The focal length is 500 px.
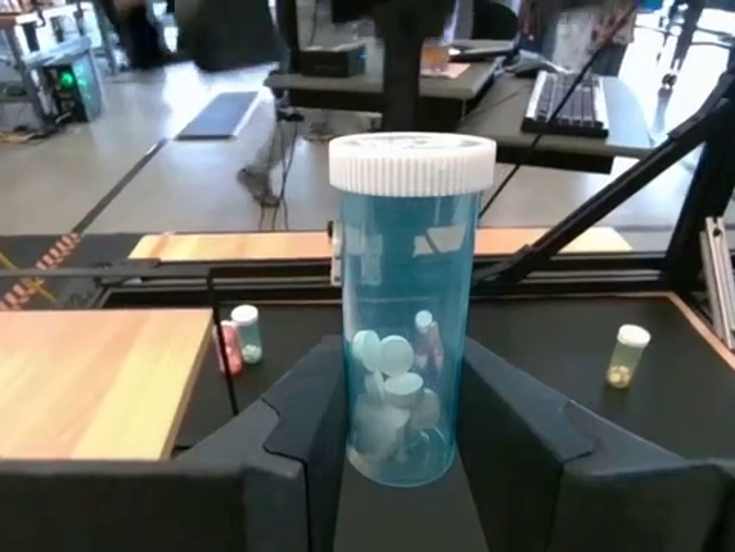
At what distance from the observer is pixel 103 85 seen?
16.043ft

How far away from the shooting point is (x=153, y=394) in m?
0.298

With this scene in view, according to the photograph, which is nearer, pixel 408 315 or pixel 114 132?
pixel 408 315

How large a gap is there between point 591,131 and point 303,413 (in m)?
1.008

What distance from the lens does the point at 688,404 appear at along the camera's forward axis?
1.588 ft

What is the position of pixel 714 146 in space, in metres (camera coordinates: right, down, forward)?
(0.376, -0.140, 0.547)

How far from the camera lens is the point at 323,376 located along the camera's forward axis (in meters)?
0.084

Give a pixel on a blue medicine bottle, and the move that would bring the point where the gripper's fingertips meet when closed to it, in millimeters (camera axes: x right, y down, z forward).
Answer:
(409, 307), offset (1, -15, -26)

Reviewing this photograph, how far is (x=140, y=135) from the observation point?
370.6cm

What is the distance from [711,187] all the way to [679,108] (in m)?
3.506

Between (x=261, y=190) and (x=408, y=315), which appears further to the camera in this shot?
(x=261, y=190)

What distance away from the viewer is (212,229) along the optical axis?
8.328 feet

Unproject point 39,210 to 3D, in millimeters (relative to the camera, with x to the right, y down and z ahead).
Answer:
(-1835, -364, 2688)

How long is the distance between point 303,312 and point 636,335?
35.9cm

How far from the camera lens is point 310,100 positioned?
1.065 metres

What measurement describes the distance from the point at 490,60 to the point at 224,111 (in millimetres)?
3421

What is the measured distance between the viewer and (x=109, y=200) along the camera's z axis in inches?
110.47

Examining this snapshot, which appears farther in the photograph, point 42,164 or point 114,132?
point 114,132
